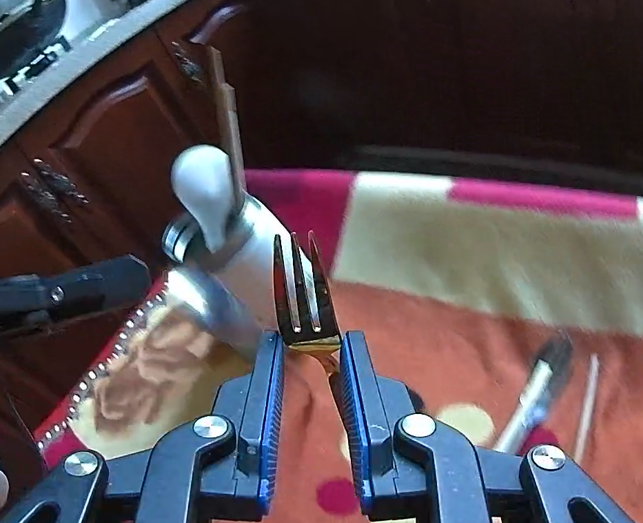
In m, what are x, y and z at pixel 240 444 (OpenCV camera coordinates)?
(-0.015, 0.035, 0.076)

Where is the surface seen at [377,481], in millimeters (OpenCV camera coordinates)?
(10, 40, 70)

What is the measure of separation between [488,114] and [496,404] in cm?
90.2

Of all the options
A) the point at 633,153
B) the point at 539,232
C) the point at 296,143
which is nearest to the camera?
the point at 539,232

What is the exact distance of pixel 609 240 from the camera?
255 millimetres

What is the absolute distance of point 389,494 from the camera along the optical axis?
2.63 inches

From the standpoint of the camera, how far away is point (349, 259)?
391mm

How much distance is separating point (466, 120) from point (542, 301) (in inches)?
34.70

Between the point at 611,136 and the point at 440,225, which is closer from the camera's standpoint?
the point at 440,225

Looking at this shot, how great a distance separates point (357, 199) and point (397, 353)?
14.9 centimetres

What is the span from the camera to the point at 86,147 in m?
0.748

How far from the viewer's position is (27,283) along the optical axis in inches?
5.06

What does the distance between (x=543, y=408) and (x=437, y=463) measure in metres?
0.227

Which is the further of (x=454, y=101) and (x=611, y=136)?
(x=454, y=101)

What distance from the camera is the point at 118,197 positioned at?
83.3 cm

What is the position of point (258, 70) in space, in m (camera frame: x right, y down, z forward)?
(-0.166, -0.504, 1.040)

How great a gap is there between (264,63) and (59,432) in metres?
0.992

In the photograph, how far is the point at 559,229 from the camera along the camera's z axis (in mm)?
280

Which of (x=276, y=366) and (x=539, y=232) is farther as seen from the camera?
(x=539, y=232)

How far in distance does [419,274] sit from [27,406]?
2.848 feet

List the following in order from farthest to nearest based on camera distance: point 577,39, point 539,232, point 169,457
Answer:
1. point 577,39
2. point 539,232
3. point 169,457

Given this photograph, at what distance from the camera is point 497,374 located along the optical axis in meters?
0.279

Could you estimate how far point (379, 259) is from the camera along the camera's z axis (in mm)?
373
